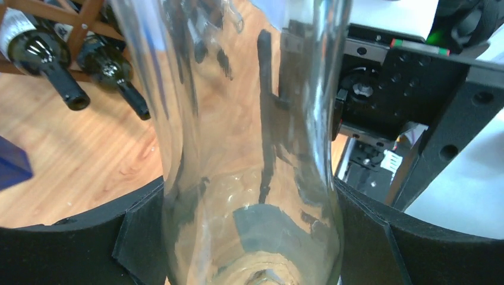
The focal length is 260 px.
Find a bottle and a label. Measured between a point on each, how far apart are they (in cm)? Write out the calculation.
Bottle: at (34, 48), depth ≈ 35.7 cm
Label: at (16, 24), depth ≈ 34.8 cm
Offset in the image plane ≈ 3.3 cm
Depth offset = 35.7 - 34.8 = 0.9 cm
Straight-line distance = √(offset in the image plane² + depth offset²) = √(3.3² + 0.9²) = 3.4 cm
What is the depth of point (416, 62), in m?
0.140
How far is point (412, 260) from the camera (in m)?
0.064
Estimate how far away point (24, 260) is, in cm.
5.1
